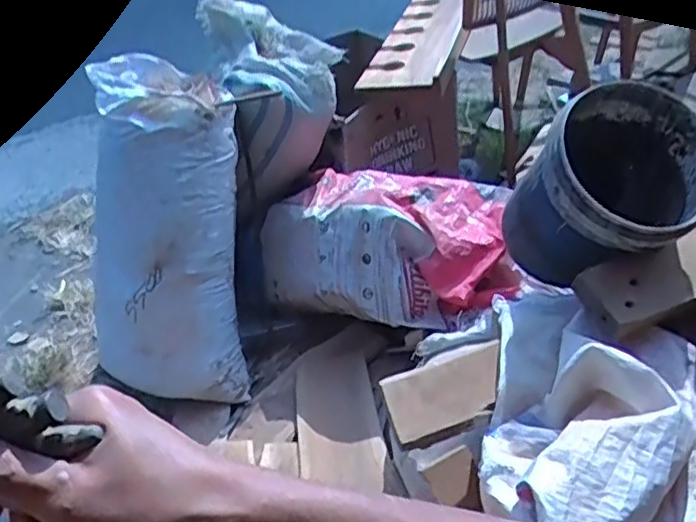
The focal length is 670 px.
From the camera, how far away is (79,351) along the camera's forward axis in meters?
1.936

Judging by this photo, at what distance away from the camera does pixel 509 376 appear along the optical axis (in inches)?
45.79

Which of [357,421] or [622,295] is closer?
[622,295]

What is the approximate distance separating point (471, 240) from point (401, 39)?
1055mm

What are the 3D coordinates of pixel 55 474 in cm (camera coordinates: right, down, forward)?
(-13.2, 9.6, 30.5)

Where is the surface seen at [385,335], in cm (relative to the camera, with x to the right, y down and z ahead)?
(9.5, 18.9, 171.3)

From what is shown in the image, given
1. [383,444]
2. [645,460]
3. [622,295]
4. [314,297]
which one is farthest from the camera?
[314,297]

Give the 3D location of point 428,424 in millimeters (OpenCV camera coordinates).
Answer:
(137, 277, 1145)

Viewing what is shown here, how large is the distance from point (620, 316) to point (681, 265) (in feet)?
0.564

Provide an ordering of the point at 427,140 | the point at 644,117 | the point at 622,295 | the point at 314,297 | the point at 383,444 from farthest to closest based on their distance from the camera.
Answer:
the point at 427,140 > the point at 314,297 > the point at 383,444 > the point at 644,117 > the point at 622,295

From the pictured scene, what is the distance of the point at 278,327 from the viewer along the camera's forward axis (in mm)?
1816

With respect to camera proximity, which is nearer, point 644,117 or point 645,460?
point 645,460

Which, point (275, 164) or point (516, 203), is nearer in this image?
point (516, 203)

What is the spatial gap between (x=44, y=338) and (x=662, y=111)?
171.3 centimetres

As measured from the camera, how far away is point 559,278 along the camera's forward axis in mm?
1428

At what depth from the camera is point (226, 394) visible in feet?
5.459

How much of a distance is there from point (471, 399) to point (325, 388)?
0.574 meters

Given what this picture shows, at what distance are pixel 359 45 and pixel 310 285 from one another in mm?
1186

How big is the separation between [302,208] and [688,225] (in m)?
0.979

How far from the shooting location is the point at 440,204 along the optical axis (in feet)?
5.450

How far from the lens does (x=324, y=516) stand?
1.074ft

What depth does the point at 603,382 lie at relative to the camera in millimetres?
1100

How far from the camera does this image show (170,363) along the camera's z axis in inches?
63.43
